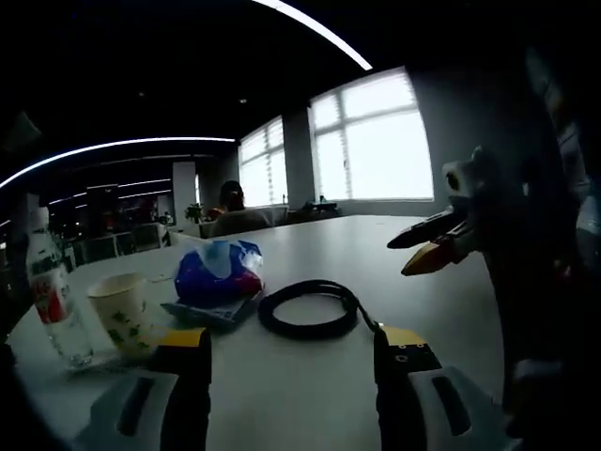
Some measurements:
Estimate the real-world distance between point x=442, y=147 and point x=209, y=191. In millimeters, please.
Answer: Close to 5566 mm.
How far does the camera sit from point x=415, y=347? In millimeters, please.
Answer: Close to 72 mm.
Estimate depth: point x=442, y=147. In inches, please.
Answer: Somewhere near 60.4 in.
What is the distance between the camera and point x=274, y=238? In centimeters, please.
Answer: Point x=274, y=238 sits about 88.4 cm away.
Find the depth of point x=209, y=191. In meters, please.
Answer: Close to 5.275 m.
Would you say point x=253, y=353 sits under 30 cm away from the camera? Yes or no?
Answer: Yes.
